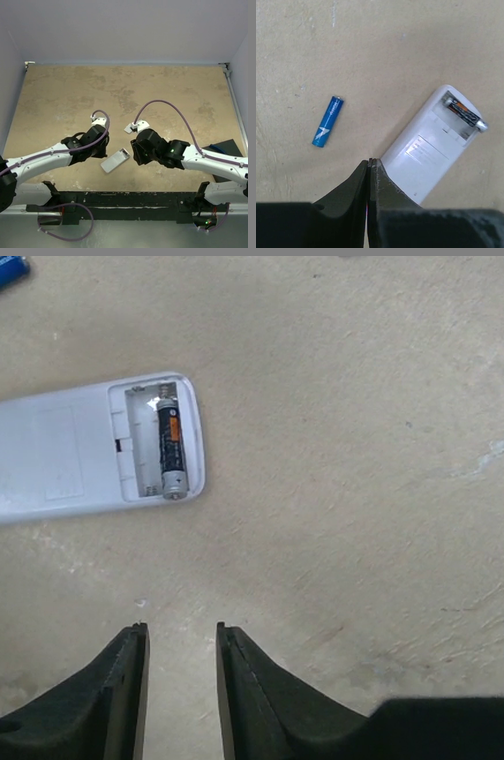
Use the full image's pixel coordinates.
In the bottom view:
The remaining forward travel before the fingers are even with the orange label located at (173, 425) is 91 mm.
